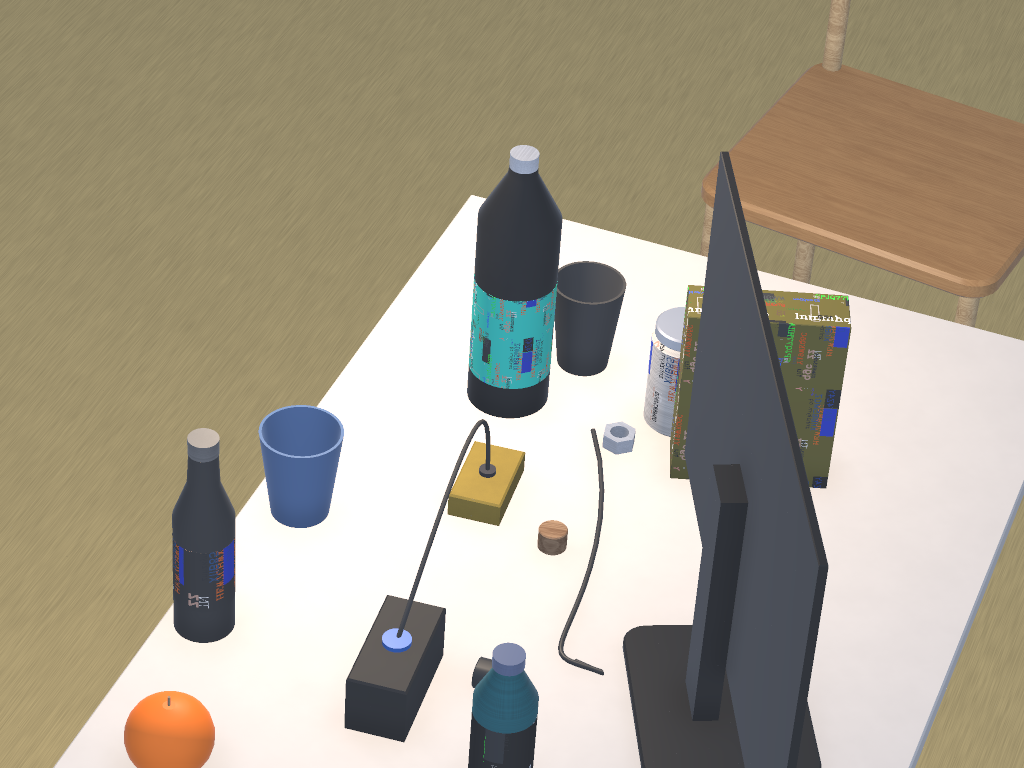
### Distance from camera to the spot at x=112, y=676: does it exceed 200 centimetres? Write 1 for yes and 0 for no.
1

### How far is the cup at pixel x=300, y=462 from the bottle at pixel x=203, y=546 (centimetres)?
19 centimetres.

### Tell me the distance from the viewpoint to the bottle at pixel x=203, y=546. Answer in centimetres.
286 centimetres.

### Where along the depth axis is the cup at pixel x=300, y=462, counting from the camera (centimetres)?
301 centimetres.

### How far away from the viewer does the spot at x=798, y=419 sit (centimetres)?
313 centimetres.

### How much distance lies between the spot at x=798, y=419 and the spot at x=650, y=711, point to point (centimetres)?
40 centimetres.

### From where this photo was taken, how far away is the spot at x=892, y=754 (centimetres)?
287 centimetres.

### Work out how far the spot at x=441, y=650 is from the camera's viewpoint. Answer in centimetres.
293 centimetres.

